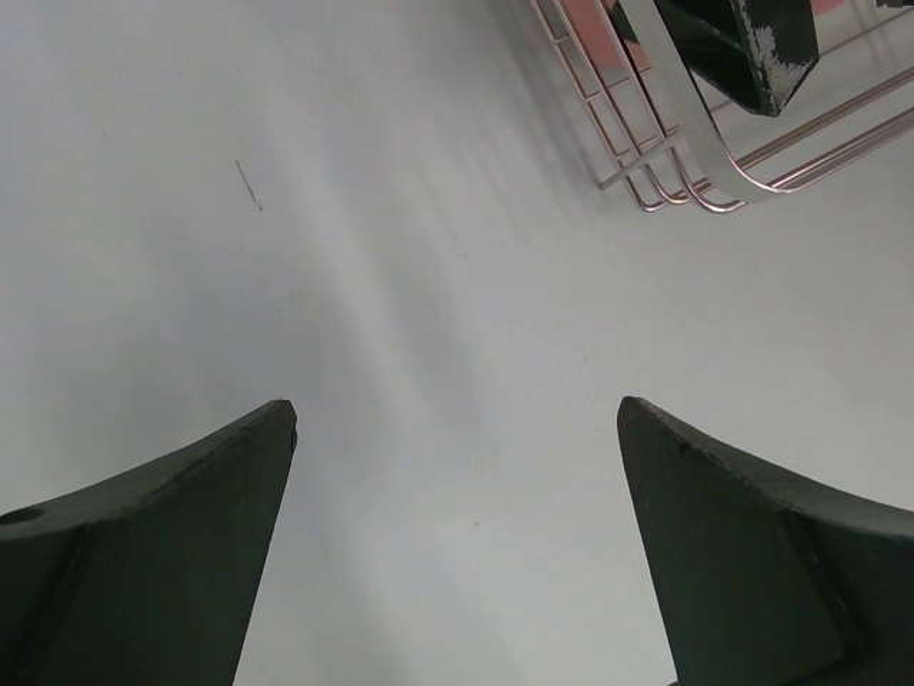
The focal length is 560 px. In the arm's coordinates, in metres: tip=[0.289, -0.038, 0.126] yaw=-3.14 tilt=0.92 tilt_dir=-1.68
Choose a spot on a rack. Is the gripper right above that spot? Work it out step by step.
Rack: pixel (677, 135)
Where the gripper would land: (421, 393)
Gap right in the picture ≈ 0.082 m
Gap up in the picture ≈ 0.092 m
Picture right, in the arm's axes = (cos(yaw), sin(yaw)) = (cos(-3.14), sin(-3.14)) = (-1.000, -0.002)
Picture up, in the arm's axes = (-sin(yaw), cos(yaw)) = (0.002, -1.000)
Move = gap right * picture right + gap up * picture up = 0.082 * (-1.000, -0.002) + 0.092 * (0.002, -1.000) = (-0.082, -0.092) m
Target = tip + move = (0.289, -0.038) + (-0.082, -0.092) = (0.207, -0.130) m
Length of the move = sqrt((-0.082)^2 + (-0.092)^2) = 0.123 m
Lined up (within 0.02 m)? 0.123 >= 0.02, so no
